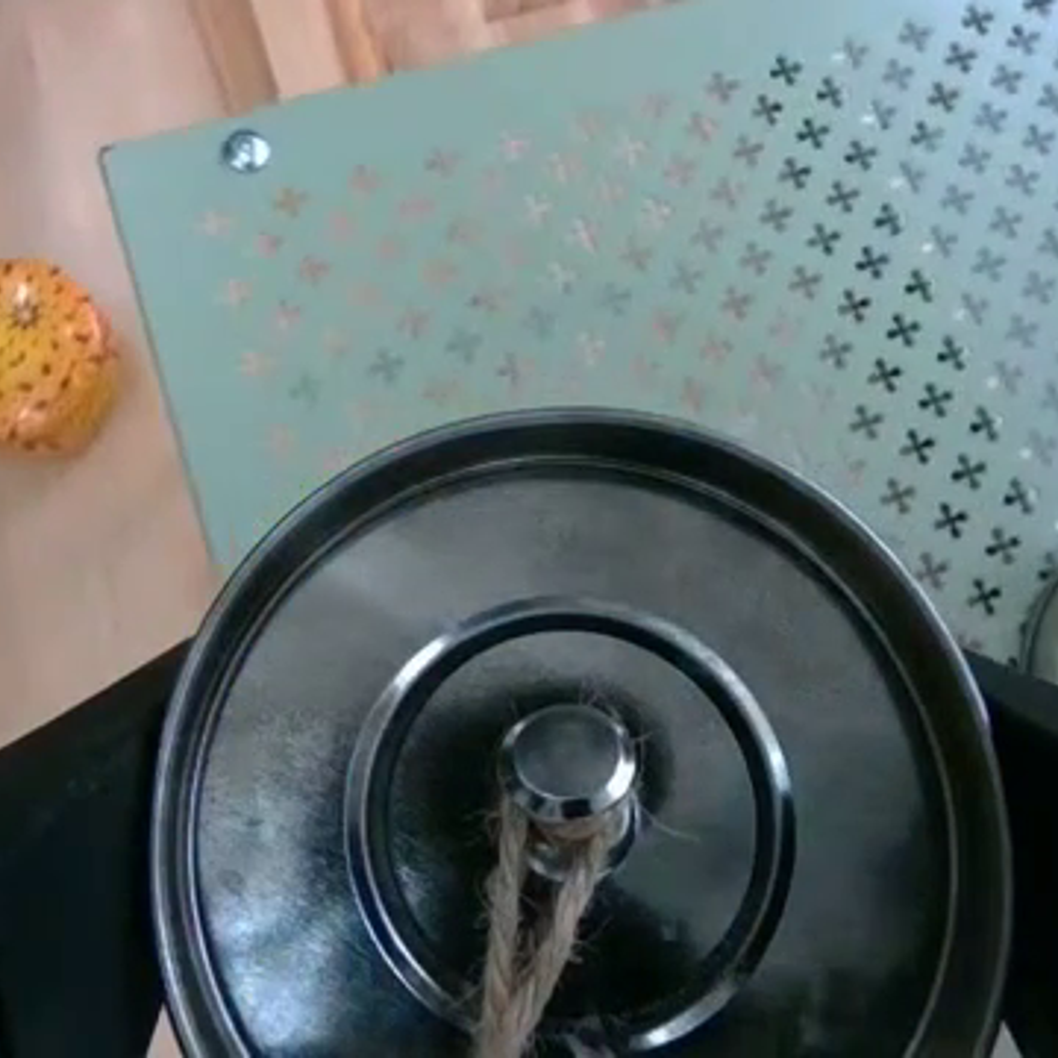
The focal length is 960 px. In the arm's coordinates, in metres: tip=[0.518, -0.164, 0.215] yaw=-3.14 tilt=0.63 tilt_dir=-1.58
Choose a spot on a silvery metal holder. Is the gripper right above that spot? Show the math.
Silvery metal holder: at (574, 768)
Going straight down, the gripper lands at: (576, 687)
Error right in the image: about -0.003 m
Error up in the image: about -0.010 m
Image right, in the arm's axes = (cos(yaw), sin(yaw)) = (cos(-3.14), sin(-3.14)) = (-1.000, -0.002)
Image up, in the arm's axes = (-sin(yaw), cos(yaw)) = (0.002, -1.000)
Move = error right * image right + error up * image up = -0.003 * (-1.000, -0.002) + (-0.010) * (0.002, -1.000) = (0.003, 0.010) m
Target = tip + move = (0.518, -0.164) + (0.003, 0.010) = (0.521, -0.154) m
Length of the move = sqrt(0.003^2 + 0.010^2) = 0.010 m
Lined up (within 0.02 m)? 0.010 < 0.02, so yes
